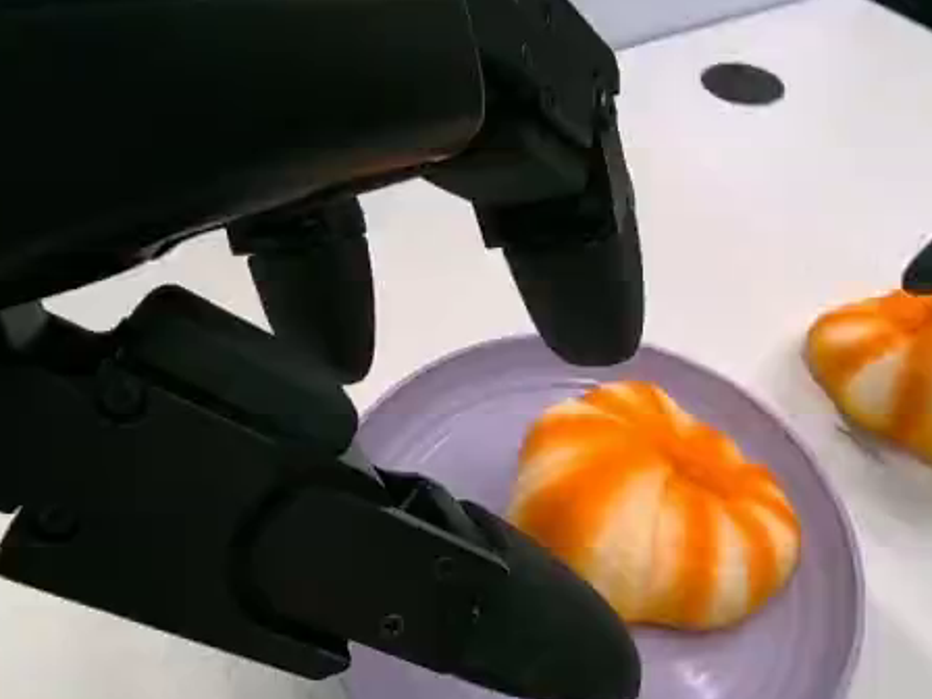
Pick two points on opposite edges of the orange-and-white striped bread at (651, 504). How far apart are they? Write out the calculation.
Physical span ≈ 10.6 cm
Edge pixels: (546, 412), (765, 604)
Apparent span = √((765 − 546)² + (604 − 412)²) = 291 px
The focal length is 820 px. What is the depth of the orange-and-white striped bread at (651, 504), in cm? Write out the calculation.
Depth = focal length × physical span / apparent span = 820 × 10.6 / 291 = 29.9 cm
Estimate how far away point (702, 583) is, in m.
0.28
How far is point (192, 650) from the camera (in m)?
0.30
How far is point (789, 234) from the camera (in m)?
0.47
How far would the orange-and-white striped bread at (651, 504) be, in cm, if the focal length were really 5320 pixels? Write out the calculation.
Depth = focal length × physical span / apparent span = 5320 × 10.6 / 291 = 193.8 cm
